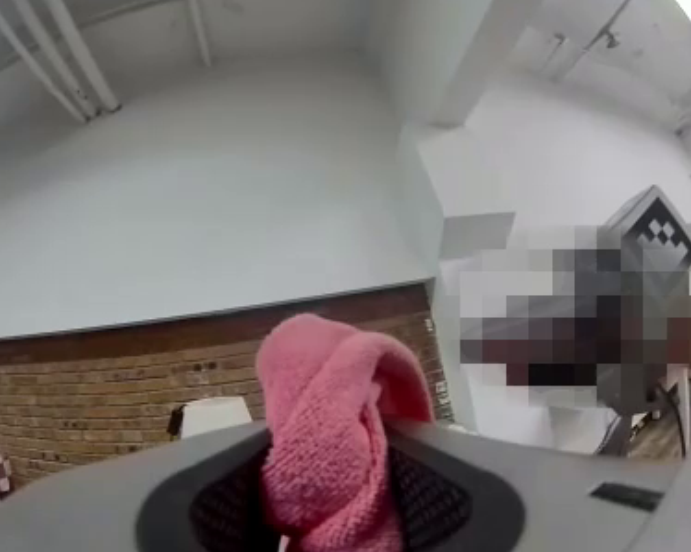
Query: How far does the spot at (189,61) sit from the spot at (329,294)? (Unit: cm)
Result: 174.3 cm
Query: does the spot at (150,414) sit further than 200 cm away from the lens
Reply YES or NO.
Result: NO
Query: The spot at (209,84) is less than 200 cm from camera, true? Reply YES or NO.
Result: YES
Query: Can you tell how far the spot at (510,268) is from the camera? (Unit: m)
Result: 1.289 m
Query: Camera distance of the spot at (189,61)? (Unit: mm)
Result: 1364 mm
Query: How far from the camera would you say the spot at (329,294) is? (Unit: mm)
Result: 1158 mm
